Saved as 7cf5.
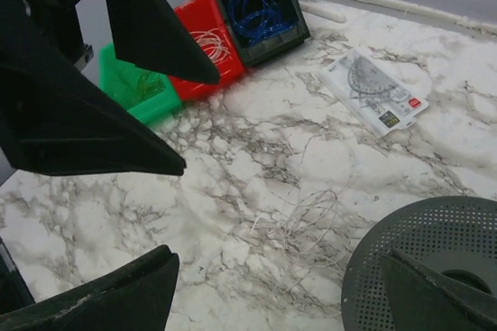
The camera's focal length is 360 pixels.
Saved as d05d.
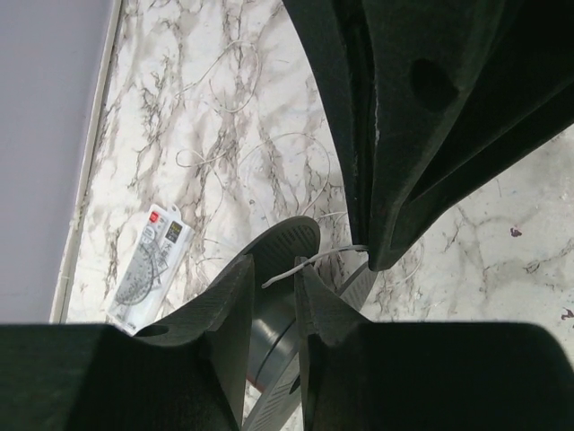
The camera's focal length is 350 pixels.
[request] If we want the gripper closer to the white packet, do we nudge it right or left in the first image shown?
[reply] right
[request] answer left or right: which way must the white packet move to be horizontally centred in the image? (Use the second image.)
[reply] right
